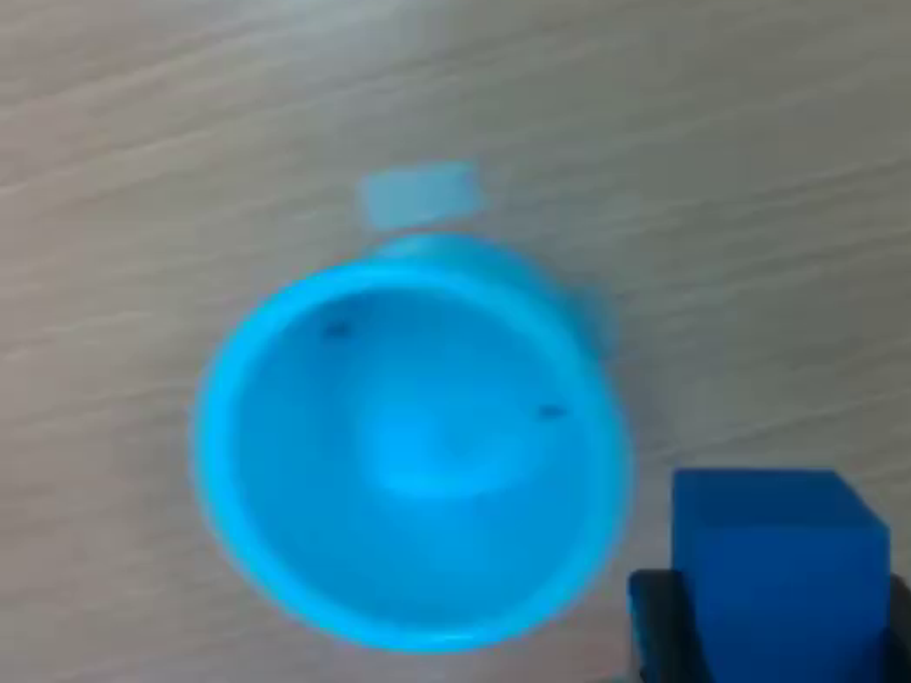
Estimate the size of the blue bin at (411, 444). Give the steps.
Actual size ≈ 10.4 cm
Edge pixels: (216, 536), (604, 378)
Size in the image = sqrt((604 - 216)^2 + (536 - 378)^2) = 419 px
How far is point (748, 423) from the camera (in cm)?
32.4
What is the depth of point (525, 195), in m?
0.309
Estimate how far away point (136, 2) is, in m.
0.300
